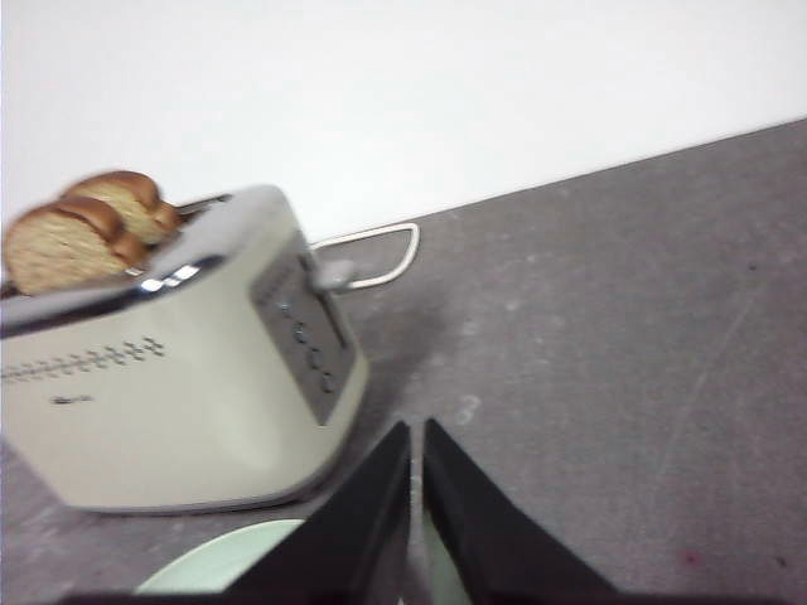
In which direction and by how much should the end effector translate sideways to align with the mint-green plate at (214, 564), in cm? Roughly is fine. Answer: Should be 12 centimeters to the left.
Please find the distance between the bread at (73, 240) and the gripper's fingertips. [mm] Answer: Distance is 300 millimeters.
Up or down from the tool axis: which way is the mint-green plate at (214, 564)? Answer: Move down.
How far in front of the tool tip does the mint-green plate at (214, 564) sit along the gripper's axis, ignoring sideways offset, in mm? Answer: Close to 154 millimeters.
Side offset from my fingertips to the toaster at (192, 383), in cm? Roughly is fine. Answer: Maybe 13 centimeters to the left.
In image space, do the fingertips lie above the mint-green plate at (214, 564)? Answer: Yes.
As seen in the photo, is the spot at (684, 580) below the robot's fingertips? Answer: Yes.
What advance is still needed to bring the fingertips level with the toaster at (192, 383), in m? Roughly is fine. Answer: Something like 0.18 meters.
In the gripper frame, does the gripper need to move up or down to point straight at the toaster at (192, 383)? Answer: Shift down.
